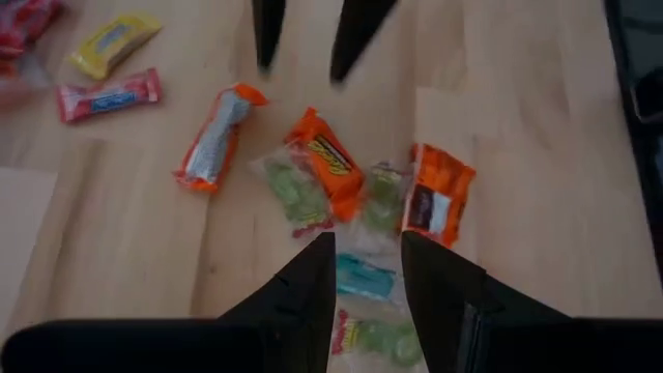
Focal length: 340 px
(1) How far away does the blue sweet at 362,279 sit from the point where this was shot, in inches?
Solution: 8.4 inches
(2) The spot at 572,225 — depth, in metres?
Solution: 0.254 metres
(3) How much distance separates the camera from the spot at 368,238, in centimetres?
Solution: 22.5 centimetres
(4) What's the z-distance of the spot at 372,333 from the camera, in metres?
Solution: 0.207 metres
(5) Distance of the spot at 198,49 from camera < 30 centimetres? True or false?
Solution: True
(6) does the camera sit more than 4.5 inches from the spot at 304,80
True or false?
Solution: True
